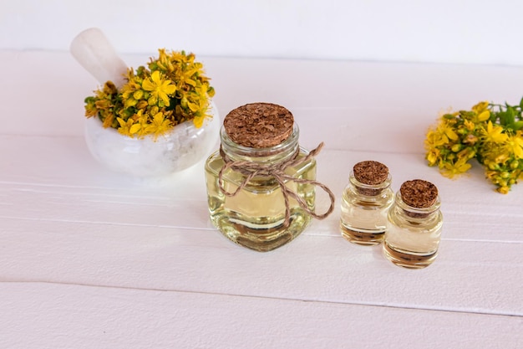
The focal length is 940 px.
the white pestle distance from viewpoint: 0.656 m
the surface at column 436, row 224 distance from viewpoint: 0.582 m
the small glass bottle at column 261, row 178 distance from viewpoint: 0.591 m
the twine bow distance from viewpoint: 0.580 m
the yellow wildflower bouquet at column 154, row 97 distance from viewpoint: 0.618 m
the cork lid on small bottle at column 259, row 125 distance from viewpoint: 0.582 m
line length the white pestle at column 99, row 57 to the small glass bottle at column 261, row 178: 0.156 m
